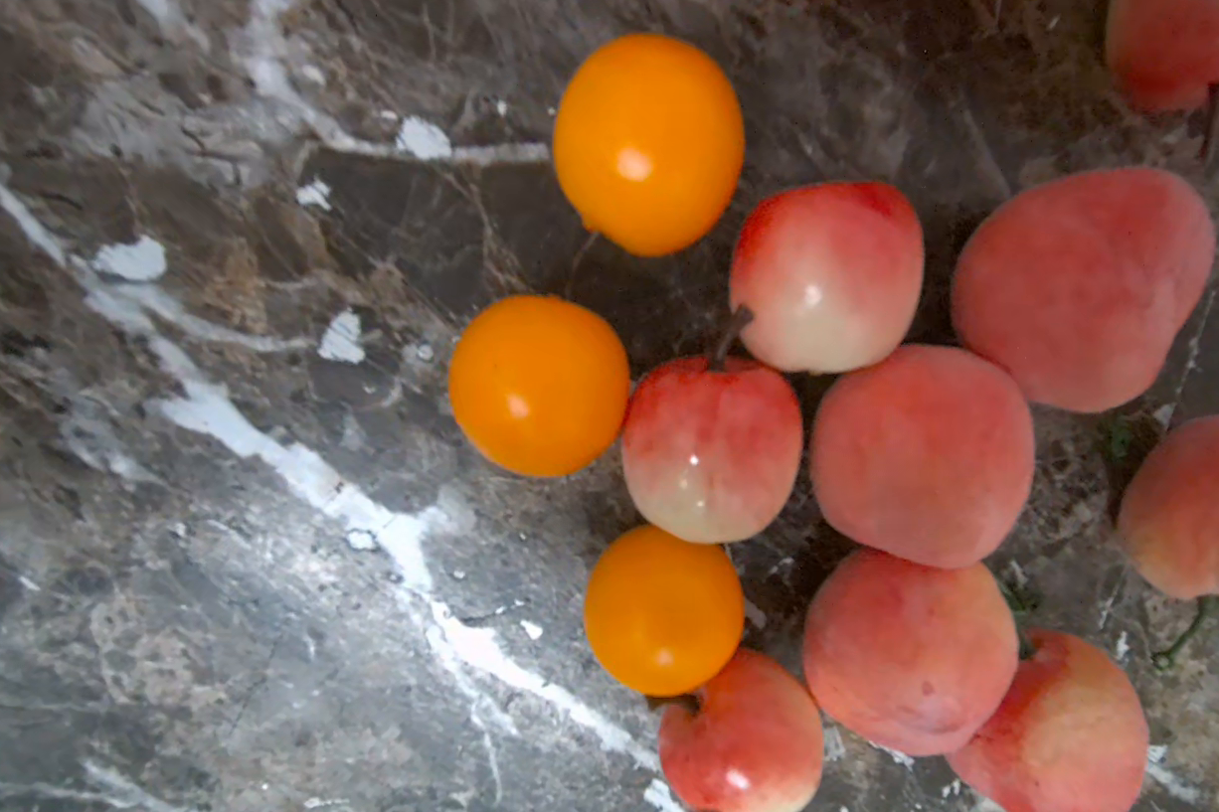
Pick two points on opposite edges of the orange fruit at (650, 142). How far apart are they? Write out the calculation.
Physical size: about 3.2 cm
Endpoints: (564, 92), (734, 192)
Size in the image = sqrt((734 - 564)^2 + (192 - 92)^2) = 197 px
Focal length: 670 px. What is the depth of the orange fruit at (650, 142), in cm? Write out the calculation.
Depth = focal length * physical size / size in the image = 670 * 3.2 / 197 = 10.9 cm
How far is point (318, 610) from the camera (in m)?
0.148
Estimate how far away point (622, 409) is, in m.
0.124
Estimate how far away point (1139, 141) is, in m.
0.149
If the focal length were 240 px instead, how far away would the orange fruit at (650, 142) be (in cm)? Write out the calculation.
Depth = focal length * physical size / size in the image = 240 * 3.2 / 197 = 3.9 cm
